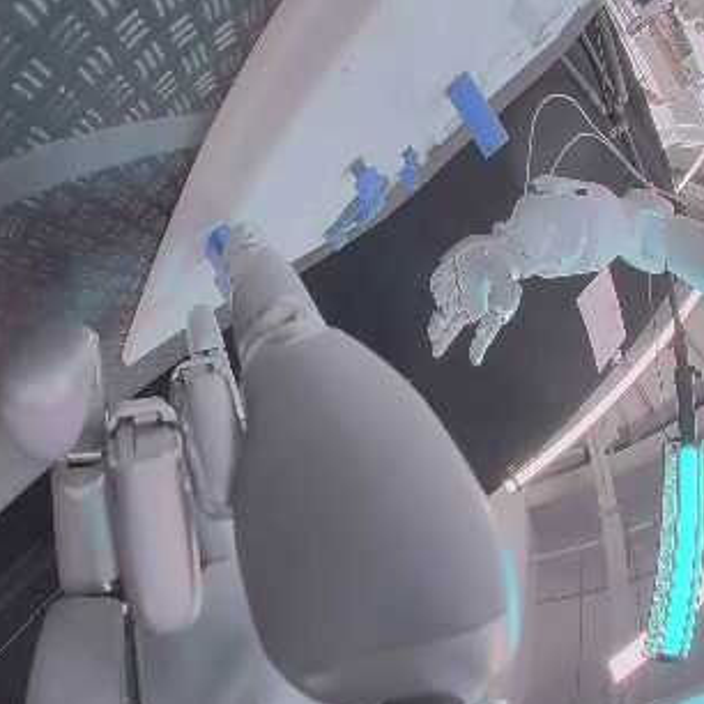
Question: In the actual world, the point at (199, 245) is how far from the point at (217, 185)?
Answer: 1.3 in

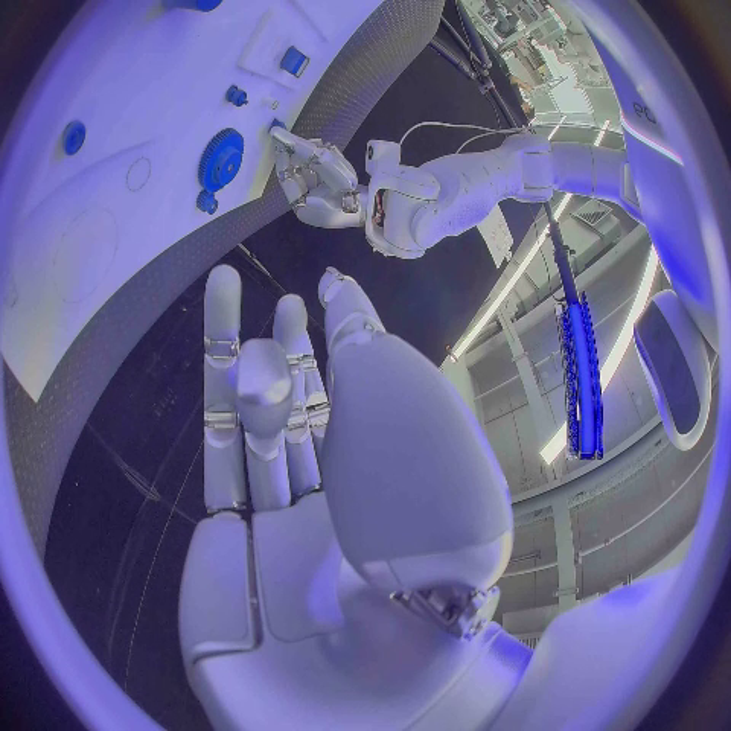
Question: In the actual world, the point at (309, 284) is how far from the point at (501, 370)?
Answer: 110.4 in

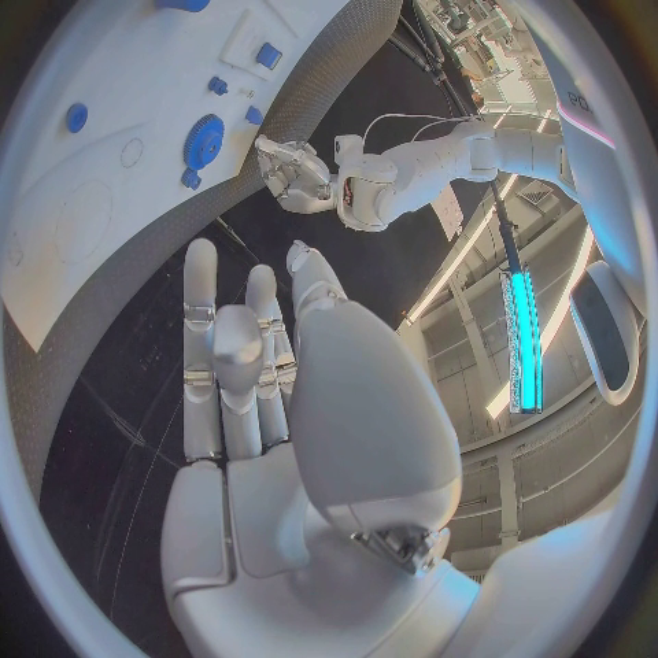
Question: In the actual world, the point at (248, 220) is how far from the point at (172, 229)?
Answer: 33.8 in

